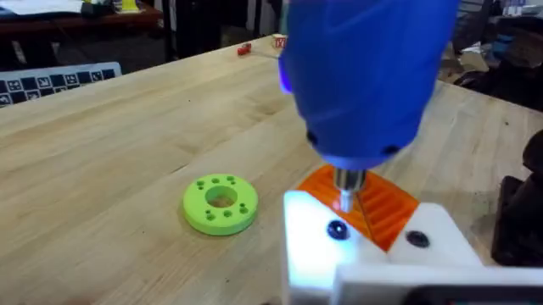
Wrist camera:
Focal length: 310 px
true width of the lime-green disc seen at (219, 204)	8.7 cm
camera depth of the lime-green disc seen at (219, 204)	38.0 cm
